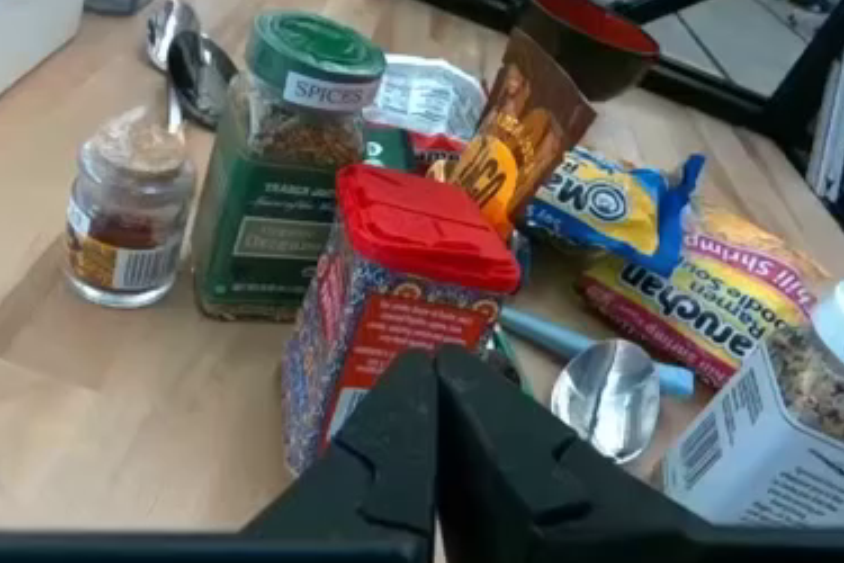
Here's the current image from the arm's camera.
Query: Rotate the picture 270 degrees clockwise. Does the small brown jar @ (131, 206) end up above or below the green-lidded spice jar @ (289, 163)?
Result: below
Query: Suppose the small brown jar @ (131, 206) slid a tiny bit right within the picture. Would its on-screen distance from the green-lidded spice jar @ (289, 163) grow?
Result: no
